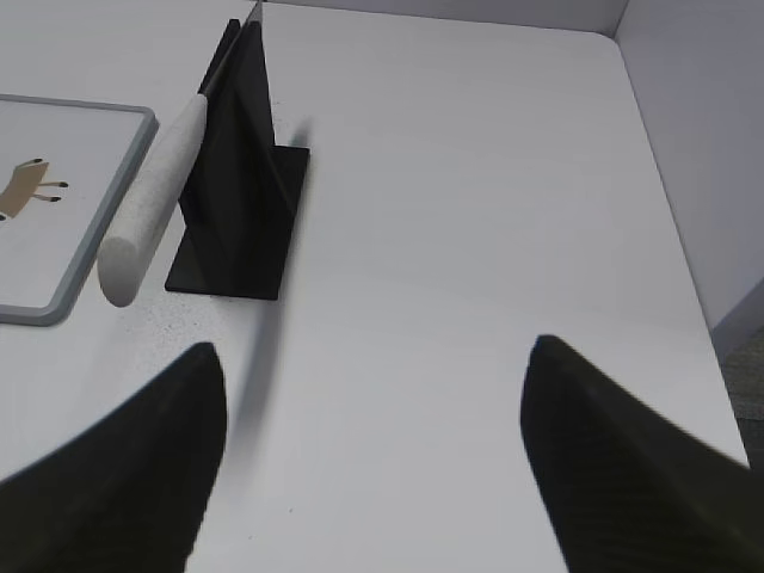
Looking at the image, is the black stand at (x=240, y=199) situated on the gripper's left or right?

left

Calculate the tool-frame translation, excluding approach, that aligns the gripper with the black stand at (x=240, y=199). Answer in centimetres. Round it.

left 9 and down 5

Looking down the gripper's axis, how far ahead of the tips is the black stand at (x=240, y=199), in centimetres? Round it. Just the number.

29

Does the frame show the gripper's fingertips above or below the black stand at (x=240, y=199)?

below

